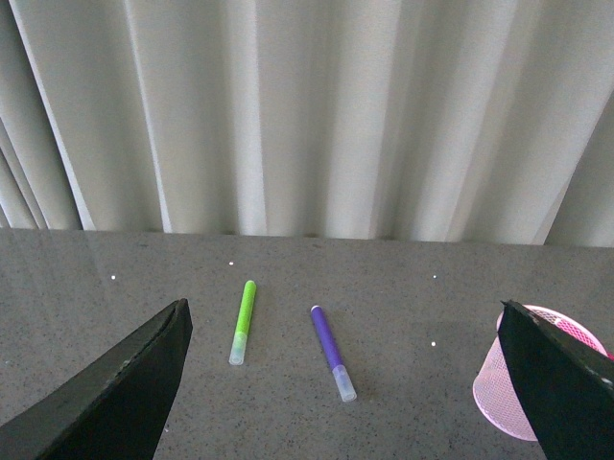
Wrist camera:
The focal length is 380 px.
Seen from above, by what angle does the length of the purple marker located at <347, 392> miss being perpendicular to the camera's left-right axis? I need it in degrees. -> 17
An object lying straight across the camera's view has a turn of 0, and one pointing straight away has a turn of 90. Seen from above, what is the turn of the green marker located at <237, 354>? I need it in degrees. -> 89
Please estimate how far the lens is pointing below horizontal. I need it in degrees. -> 32
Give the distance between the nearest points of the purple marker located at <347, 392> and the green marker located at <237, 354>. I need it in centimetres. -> 7.6
